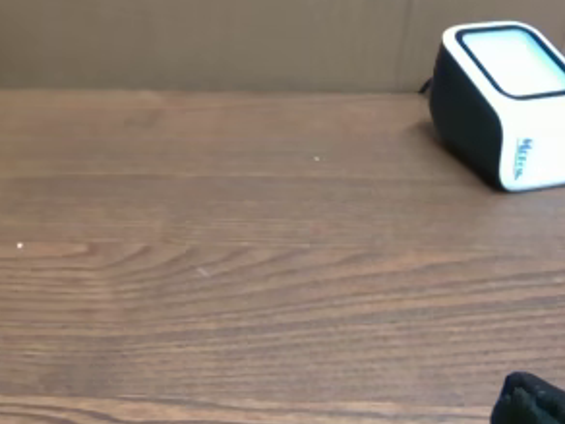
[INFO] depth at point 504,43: 20.0 inches.
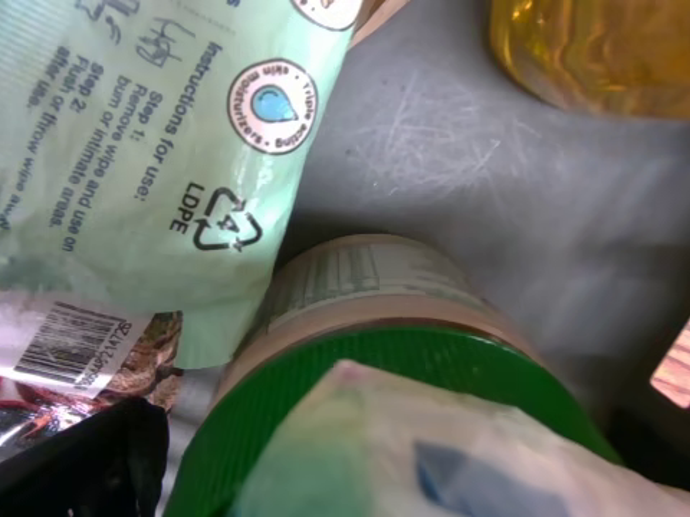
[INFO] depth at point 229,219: 2.7 inches.
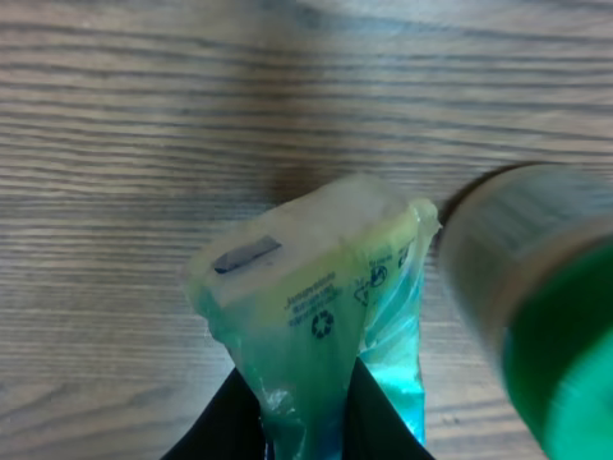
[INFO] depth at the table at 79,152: 5.8 inches.
